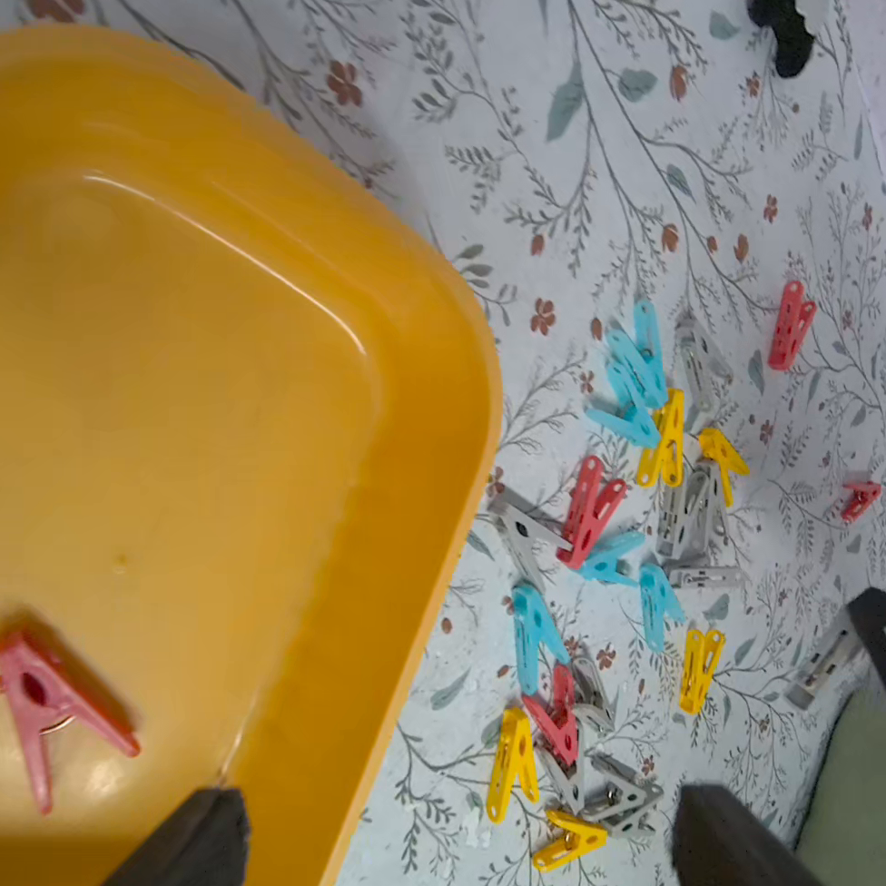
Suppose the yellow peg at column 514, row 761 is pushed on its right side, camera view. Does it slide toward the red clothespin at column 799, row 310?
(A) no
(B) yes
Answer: A
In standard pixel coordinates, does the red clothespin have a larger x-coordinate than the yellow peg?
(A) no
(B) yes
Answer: B
